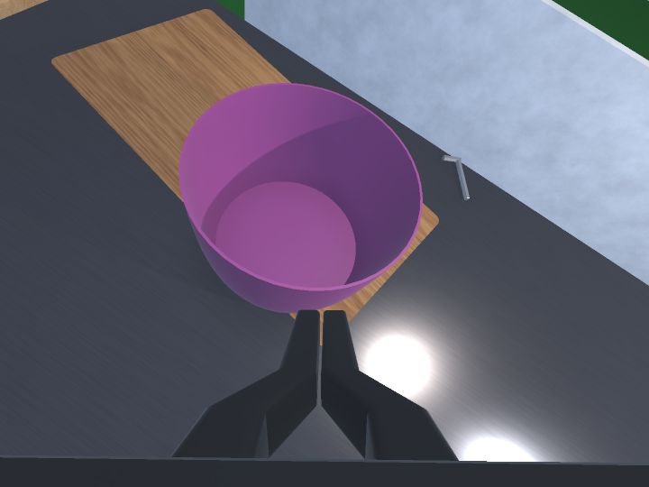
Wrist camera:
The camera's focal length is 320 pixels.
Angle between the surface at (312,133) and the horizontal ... 87 degrees
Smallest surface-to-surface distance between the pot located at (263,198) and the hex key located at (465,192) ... 17.0 centimetres
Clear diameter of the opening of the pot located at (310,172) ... 17.9 centimetres
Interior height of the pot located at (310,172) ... 12.6 centimetres
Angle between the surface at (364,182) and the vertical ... 5 degrees
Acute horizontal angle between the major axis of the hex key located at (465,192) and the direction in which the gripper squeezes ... 88 degrees
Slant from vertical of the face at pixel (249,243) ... 90 degrees
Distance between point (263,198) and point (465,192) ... 27.5 centimetres
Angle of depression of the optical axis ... 63 degrees
